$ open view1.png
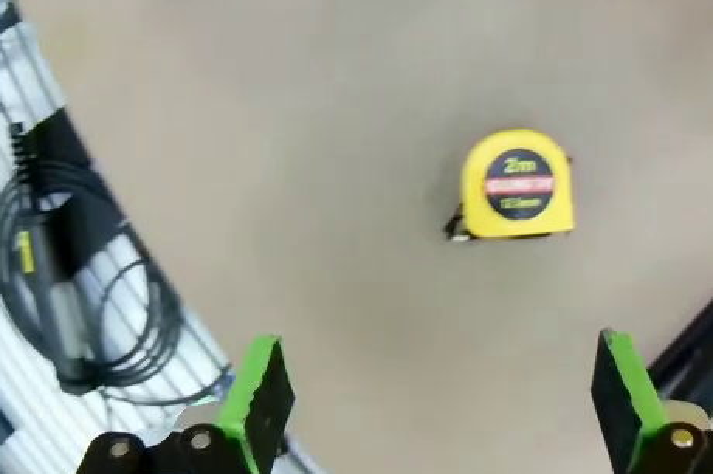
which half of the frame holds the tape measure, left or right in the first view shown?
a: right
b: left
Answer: a: right
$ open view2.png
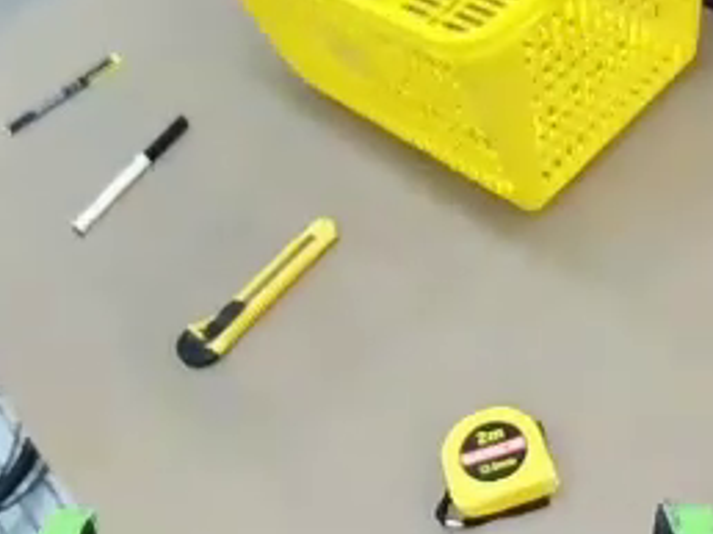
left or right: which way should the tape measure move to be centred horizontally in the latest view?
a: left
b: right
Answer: a: left
